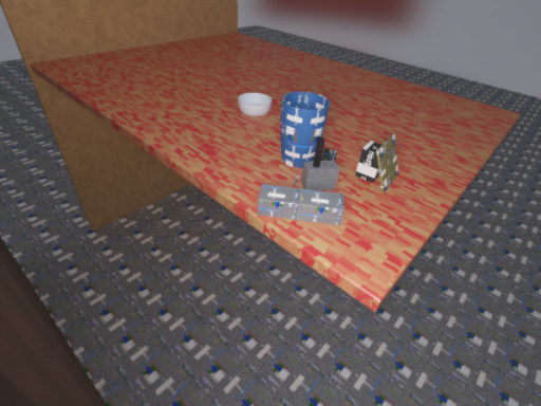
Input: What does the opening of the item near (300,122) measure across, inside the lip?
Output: around 0.094 meters
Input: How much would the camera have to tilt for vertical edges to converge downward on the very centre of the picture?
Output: around 51 deg
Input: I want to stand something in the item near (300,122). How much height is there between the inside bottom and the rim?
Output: around 0.136 meters
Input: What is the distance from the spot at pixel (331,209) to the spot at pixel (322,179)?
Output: around 0.103 meters
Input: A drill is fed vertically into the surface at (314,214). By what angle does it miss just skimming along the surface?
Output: around 0 deg
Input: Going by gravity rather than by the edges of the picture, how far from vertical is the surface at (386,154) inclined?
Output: around 23 deg
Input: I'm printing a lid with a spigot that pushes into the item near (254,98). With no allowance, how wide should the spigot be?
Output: around 0.094 meters
